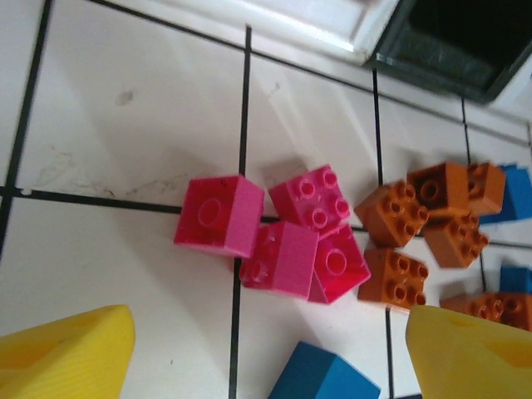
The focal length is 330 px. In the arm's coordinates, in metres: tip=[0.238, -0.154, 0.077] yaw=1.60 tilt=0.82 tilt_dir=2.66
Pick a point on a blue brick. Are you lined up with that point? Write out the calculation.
Blue brick: at (314, 373)
Going straight down, the gripper lands at: (199, 304)
Offset right in the picture ~ 0.048 m
Offset up in the picture ~ -0.030 m
Picture right, in the arm's axes = (cos(yaw), sin(yaw)) = (cos(1.60), sin(1.60)) = (-0.029, 1.000)
Picture up, in the arm's axes = (-sin(yaw), cos(yaw)) = (-1.000, -0.029)
Move = offset right * picture right + offset up * picture up = 0.048 * (-0.029, 1.000) + (-0.030) * (-1.000, -0.029) = (0.029, 0.049) m
Goal = tip + move = (0.238, -0.154) + (0.029, 0.049) = (0.267, -0.105) m
Distance to move = sqrt(0.029**2 + 0.049**2) = 0.057 m
Lined up (within 0.02 m)? 0.057 >= 0.02, so no
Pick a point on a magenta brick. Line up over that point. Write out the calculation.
Magenta brick: at (222, 208)
Going straight down, the gripper lands at: (199, 304)
Offset right in the picture ~ 0.000 m
Offset up in the picture ~ 0.041 m
Picture right, in the arm's axes = (cos(yaw), sin(yaw)) = (cos(1.60), sin(1.60)) = (-0.029, 1.000)
Picture up, in the arm's axes = (-sin(yaw), cos(yaw)) = (-1.000, -0.029)
Move = offset right * picture right + offset up * picture up = 0.000 * (-0.029, 1.000) + 0.041 * (-1.000, -0.029) = (-0.041, -0.001) m
Goal = tip + move = (0.238, -0.154) + (-0.041, -0.001) = (0.197, -0.155) m
Distance to move = sqrt((-0.041)**2 + (-0.001)**2) = 0.041 m
Lined up before moving (within 0.02 m)? 0.041 >= 0.02, so no
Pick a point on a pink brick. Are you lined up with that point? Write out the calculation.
Pink brick: at (309, 199)
Going straight down, the gripper lands at: (199, 304)
Offset right in the picture ~ 0.050 m
Offset up in the picture ~ 0.052 m
Picture right, in the arm's axes = (cos(yaw), sin(yaw)) = (cos(1.60), sin(1.60)) = (-0.029, 1.000)
Picture up, in the arm's axes = (-sin(yaw), cos(yaw)) = (-1.000, -0.029)
Move = offset right * picture right + offset up * picture up = 0.050 * (-0.029, 1.000) + 0.052 * (-1.000, -0.029) = (-0.053, 0.048) m
Goal = tip + move = (0.238, -0.154) + (-0.053, 0.048) = (0.185, -0.106) m
Distance to move = sqrt((-0.053)**2 + 0.048**2) = 0.072 m
Lined up (within 0.02 m)? 0.072 >= 0.02, so no
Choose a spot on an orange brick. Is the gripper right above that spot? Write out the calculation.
Orange brick: at (396, 283)
Going straight down, the gripper lands at: (199, 304)
Offset right in the picture ~ 0.106 m
Offset up in the picture ~ 0.009 m
Picture right, in the arm's axes = (cos(yaw), sin(yaw)) = (cos(1.60), sin(1.60)) = (-0.029, 1.000)
Picture up, in the arm's axes = (-sin(yaw), cos(yaw)) = (-1.000, -0.029)
Move = offset right * picture right + offset up * picture up = 0.106 * (-0.029, 1.000) + 0.009 * (-1.000, -0.029) = (-0.012, 0.106) m
Goal = tip + move = (0.238, -0.154) + (-0.012, 0.106) = (0.226, -0.048) m
Distance to move = sqrt((-0.012)**2 + 0.106**2) = 0.107 m
Lined up (within 0.02 m)? 0.107 >= 0.02, so no
